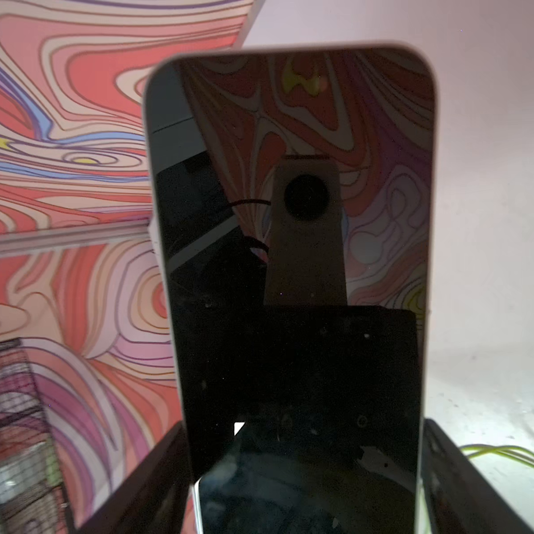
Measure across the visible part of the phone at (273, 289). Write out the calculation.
True span: about 7.7 cm
Endpoints: (165, 290), (426, 288)
Apparent span = sqrt((426 - 165)^2 + (290 - 288)^2) = 261 px
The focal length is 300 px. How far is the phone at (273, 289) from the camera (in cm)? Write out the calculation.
Depth = focal length * true span / apparent span = 300 * 7.7 / 261 = 8.9 cm
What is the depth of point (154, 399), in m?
0.726
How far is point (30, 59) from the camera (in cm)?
32.7
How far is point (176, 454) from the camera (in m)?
0.082
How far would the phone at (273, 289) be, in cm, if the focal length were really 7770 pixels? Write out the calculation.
Depth = focal length * true span / apparent span = 7770 * 7.7 / 261 = 229.2 cm
